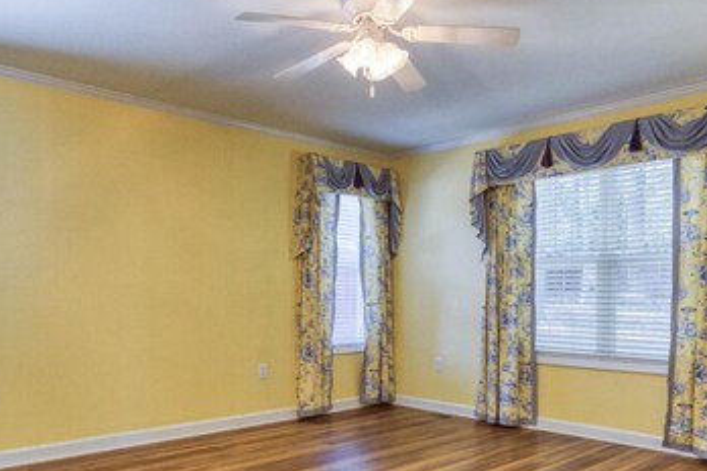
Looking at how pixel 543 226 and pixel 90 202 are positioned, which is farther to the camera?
pixel 543 226

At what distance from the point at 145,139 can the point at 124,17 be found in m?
1.40

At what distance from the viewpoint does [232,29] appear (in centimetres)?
309

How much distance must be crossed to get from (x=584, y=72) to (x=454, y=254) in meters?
2.02

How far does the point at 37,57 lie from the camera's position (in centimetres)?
345

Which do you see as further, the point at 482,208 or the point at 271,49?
the point at 482,208

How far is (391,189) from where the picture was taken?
5.67 m

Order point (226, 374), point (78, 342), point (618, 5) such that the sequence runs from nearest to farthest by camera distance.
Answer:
point (618, 5) → point (78, 342) → point (226, 374)

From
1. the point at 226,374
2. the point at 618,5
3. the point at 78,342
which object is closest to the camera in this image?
the point at 618,5

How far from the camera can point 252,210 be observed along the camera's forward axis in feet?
15.9

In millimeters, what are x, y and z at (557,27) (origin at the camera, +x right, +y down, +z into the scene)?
(1034, -1054, 3156)

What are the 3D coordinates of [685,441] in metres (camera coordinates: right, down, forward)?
(2.16, 1.35, 3.89)

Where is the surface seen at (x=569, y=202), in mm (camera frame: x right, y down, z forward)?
(1664, -245, 4698)

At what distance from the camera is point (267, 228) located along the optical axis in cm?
491

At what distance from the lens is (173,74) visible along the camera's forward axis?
3.72 metres

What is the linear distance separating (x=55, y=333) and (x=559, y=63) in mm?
3552

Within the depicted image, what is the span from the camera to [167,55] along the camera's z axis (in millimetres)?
3423

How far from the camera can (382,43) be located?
263 cm

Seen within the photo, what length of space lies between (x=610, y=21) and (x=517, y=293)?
7.51 feet

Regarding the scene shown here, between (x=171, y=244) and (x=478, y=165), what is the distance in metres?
2.58

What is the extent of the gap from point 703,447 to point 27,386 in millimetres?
4278

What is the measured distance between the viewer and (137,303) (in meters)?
4.10

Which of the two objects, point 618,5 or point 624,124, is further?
point 624,124
